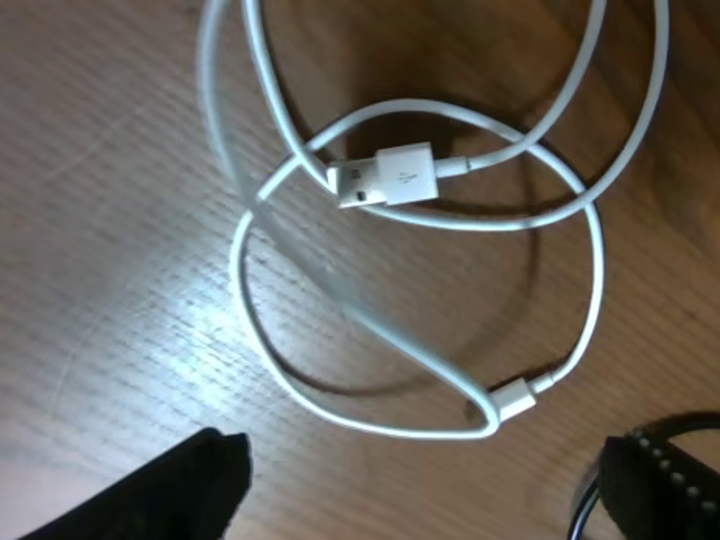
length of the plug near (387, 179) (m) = 0.03
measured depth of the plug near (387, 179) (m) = 0.13
